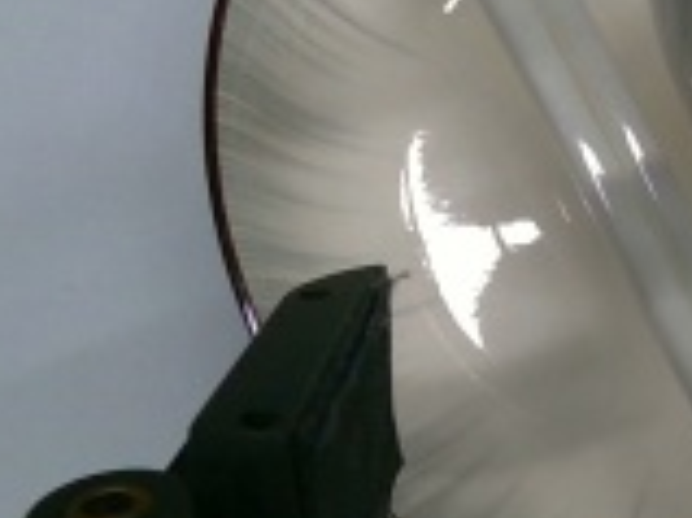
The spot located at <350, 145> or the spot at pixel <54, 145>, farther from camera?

spot at pixel <54, 145>

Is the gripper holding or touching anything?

The dark finger is up against or just in front of a shiny, curved, pale object, but it isn't clear whether it is touching it.

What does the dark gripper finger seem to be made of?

It looks like black plastic, though it could be painted metal.

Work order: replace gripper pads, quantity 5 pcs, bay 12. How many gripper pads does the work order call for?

5 pcs

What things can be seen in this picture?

A dark gripper finger, a shiny curved object with a dark rim, a pale bar-like shape and a plain pale background

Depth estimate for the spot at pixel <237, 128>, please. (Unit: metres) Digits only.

0.143

